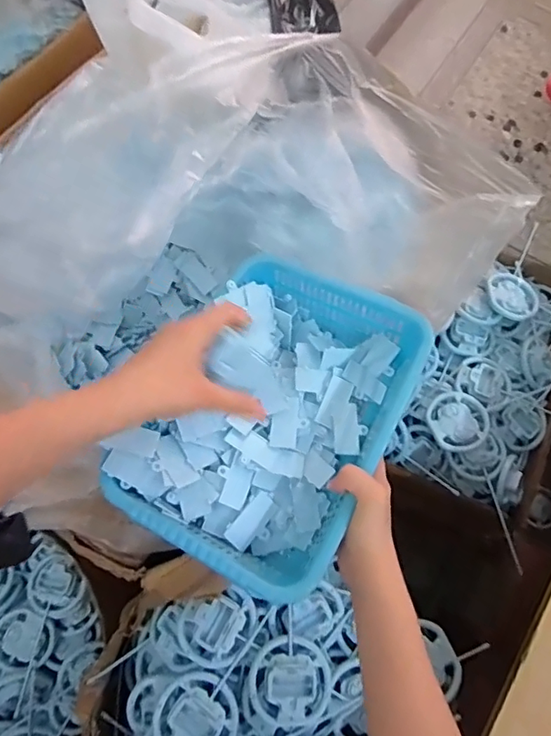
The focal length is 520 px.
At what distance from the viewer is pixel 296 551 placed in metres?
0.481

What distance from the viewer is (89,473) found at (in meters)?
0.496

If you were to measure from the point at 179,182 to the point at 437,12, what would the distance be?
178.4 centimetres

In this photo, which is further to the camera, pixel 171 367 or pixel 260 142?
pixel 260 142

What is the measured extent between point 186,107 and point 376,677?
49.5cm

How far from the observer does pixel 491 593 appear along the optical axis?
938 mm

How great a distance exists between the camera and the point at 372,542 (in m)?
0.411

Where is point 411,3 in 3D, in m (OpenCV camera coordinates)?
(0.472, -1.269, 1.779)

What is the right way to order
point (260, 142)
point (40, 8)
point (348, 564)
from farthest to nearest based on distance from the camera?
point (40, 8) > point (260, 142) > point (348, 564)

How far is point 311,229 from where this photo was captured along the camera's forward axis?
0.622 m

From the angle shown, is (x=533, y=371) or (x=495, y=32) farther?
(x=495, y=32)

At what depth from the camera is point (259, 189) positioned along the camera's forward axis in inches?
23.67

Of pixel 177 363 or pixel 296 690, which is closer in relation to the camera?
pixel 177 363

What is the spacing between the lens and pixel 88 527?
49.5cm

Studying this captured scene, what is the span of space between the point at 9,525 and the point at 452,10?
2116mm

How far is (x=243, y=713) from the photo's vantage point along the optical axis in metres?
0.665

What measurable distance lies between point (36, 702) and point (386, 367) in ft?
2.713

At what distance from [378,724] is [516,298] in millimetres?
756

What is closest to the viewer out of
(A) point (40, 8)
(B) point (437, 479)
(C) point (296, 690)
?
(C) point (296, 690)

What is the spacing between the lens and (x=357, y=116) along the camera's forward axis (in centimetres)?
61.1

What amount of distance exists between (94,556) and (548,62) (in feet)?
6.533

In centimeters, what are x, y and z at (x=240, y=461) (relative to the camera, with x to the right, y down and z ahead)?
(-3.2, 8.5, 47.4)

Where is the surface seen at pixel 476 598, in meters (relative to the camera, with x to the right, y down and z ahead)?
(0.378, 0.433, 0.977)
